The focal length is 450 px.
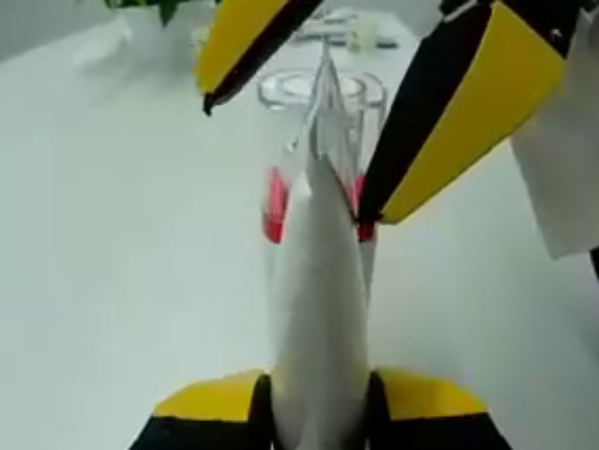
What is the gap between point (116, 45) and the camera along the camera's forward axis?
1.040 metres

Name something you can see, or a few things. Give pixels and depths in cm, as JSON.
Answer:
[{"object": "white tube", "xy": [318, 249], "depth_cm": 7.8}]

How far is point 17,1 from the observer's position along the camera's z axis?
6.400ft

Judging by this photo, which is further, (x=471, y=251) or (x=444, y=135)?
(x=471, y=251)

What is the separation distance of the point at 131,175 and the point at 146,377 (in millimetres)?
257

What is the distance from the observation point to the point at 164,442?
0.257 feet

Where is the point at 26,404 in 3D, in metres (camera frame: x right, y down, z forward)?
(-0.154, 0.107, 0.205)

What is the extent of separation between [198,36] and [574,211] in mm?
743

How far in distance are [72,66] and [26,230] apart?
0.690 m

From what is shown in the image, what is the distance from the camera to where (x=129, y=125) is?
552 millimetres

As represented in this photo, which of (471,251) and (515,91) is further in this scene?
(471,251)

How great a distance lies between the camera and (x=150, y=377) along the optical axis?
23.4cm

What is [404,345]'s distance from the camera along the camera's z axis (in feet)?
0.840

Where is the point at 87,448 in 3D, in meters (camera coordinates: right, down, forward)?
(-0.108, 0.118, 0.190)

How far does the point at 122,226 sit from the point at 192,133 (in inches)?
8.06

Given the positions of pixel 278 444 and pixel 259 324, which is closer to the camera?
pixel 278 444

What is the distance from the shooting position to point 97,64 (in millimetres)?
872

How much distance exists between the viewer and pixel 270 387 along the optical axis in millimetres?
103
